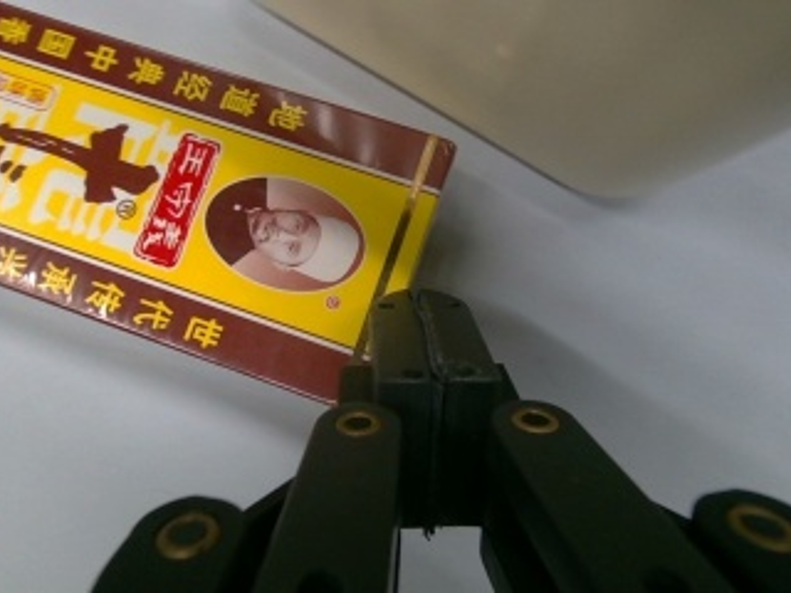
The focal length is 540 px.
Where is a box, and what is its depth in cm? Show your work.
Position in the image: (164, 193)
Endpoints: (99, 318), (190, 62)
Apparent size = √((190 − 99)² + (318 − 62)²) = 272 px
Physical size ≈ 5.7 cm
Distance = focal length × physical size ÷ apparent size = 540 × 5.7 ÷ 272 = 11.3 cm
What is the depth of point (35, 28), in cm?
11.6
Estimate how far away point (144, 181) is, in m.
0.110
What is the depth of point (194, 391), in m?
0.129
